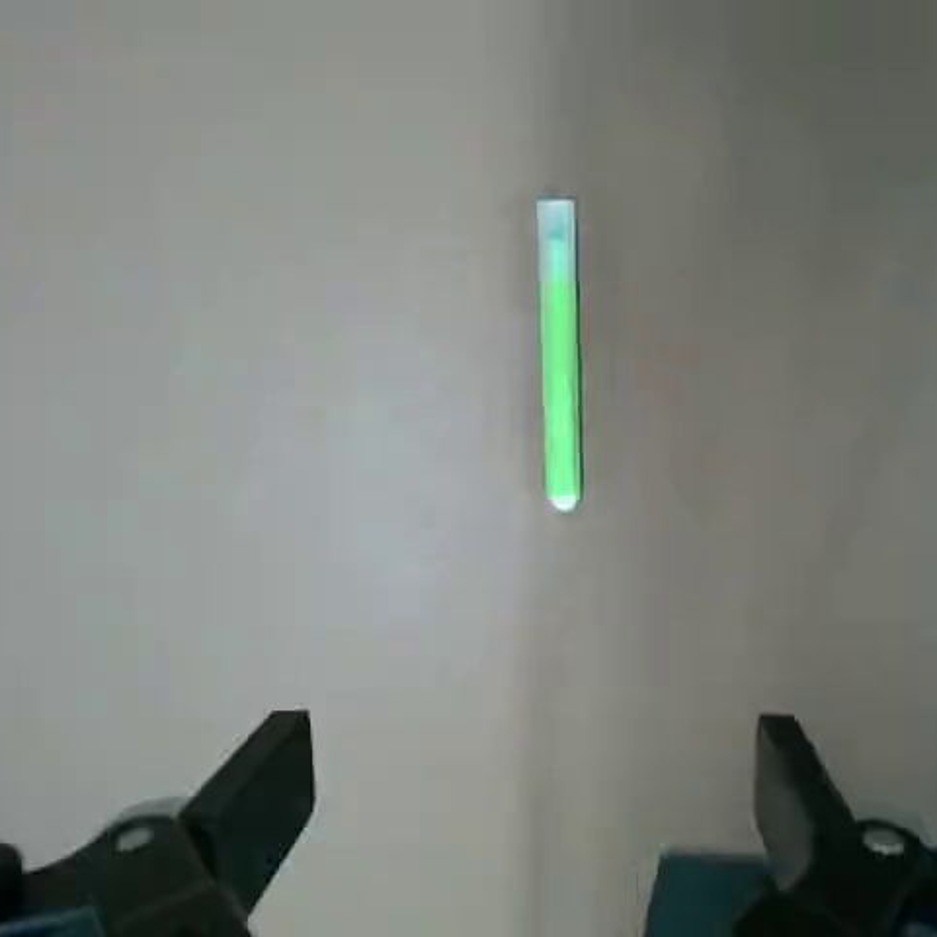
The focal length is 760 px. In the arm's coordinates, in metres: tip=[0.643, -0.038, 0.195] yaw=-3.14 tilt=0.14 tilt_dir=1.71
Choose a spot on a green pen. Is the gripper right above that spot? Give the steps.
Green pen: at (557, 213)
Where the gripper would land: (559, 475)
Gap right in the picture ≈ 0.000 m
Gap up in the picture ≈ 0.114 m
Picture right, in the arm's axes = (cos(yaw), sin(yaw)) = (cos(-3.14), sin(-3.14)) = (-1.000, -0.002)
Picture up, in the arm's axes = (-sin(yaw), cos(yaw)) = (0.002, -1.000)
Move = gap right × picture right + gap up × picture up = 0.000 × (-1.000, -0.002) + 0.114 × (0.002, -1.000) = (0.000, -0.114) m
Target = tip + move = (0.643, -0.038) + (0.000, -0.114) = (0.643, -0.152) m
Distance to move = √(0.000² + (-0.114)²) = 0.114 m
Lined up (within 0.02 m)? 0.114 ≥ 0.02, so no
